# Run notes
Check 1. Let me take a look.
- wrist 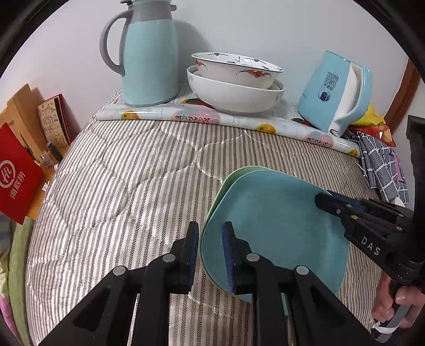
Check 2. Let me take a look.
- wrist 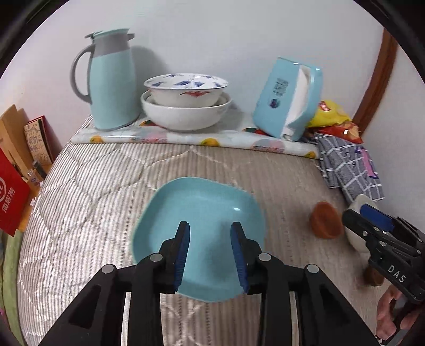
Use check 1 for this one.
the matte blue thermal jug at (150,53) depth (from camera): 20.5 cm
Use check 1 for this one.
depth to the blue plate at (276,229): 16.6 cm
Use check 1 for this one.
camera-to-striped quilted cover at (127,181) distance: 19.8 cm
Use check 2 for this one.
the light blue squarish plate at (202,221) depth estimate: 21.4 cm
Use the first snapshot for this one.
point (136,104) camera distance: 28.0 cm
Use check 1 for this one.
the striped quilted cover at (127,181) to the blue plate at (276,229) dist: 19.4 cm
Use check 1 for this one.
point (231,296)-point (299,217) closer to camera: point (231,296)
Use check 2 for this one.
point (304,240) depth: 22.3 cm
